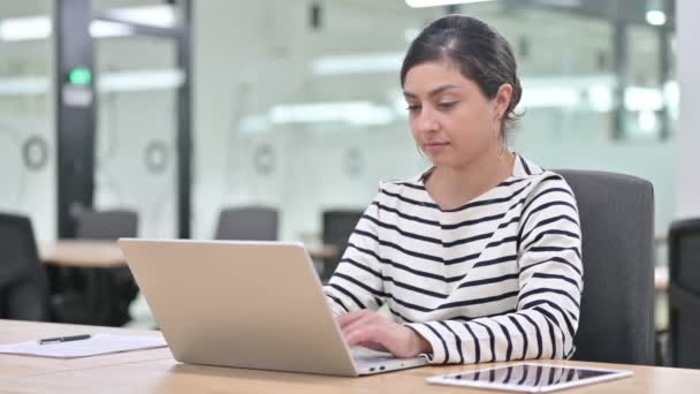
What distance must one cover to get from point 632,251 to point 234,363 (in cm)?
77

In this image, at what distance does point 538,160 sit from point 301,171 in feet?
6.32

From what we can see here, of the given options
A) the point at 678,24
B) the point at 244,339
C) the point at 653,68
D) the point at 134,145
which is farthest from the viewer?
the point at 134,145

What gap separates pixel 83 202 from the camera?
7.10 meters

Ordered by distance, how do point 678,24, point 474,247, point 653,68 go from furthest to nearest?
point 653,68, point 678,24, point 474,247

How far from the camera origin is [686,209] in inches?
169

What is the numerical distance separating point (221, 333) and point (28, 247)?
8.99 feet

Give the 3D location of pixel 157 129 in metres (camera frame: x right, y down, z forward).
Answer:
(-1.28, -0.45, 7.51)

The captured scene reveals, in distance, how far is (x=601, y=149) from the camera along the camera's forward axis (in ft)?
19.4

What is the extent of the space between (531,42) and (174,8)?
8.48ft

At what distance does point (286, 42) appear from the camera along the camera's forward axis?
24.8 feet

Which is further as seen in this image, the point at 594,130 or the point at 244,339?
the point at 594,130

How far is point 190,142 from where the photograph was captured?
25.2 ft

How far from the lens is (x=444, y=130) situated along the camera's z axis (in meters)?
1.98

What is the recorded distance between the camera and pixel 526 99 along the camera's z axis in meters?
6.14

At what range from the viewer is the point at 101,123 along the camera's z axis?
719cm

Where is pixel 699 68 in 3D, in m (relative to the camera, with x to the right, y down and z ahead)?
(1.31, -0.48, 4.24)

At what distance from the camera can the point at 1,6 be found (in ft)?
22.0

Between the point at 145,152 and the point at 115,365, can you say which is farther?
the point at 145,152

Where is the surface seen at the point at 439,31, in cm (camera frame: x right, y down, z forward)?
(16, -30, 205)

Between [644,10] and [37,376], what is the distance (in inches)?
185

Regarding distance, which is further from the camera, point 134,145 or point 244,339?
point 134,145

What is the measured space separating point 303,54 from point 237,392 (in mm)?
6174
